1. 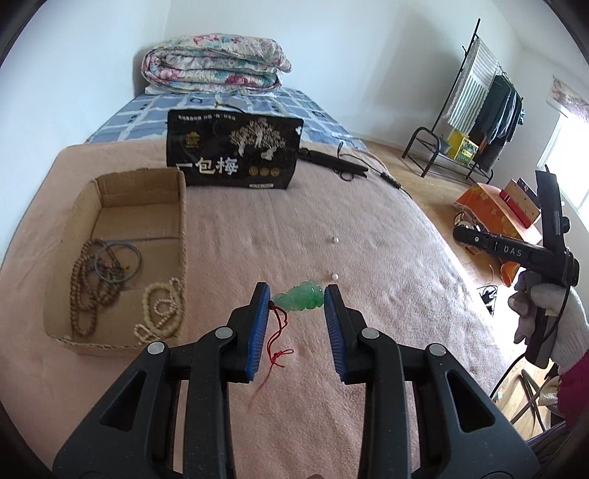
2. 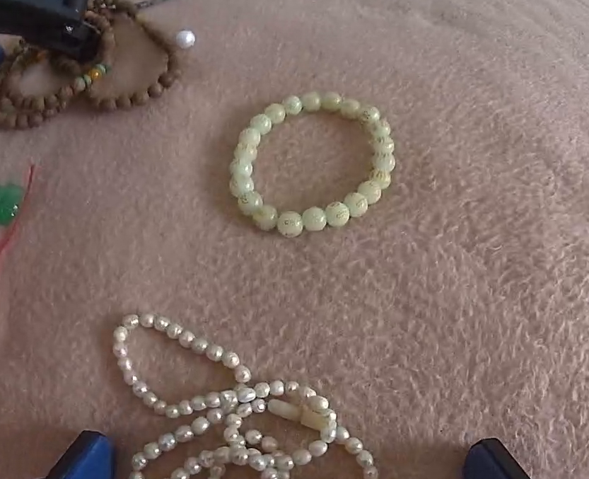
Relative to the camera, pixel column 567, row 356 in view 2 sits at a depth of 114 mm.
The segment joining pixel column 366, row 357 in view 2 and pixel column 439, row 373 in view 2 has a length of 21 mm.
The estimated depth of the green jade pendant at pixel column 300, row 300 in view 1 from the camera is 119 mm.
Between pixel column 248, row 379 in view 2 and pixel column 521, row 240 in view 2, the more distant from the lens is pixel column 521, row 240 in view 2.
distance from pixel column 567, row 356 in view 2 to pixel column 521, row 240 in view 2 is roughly 42 mm
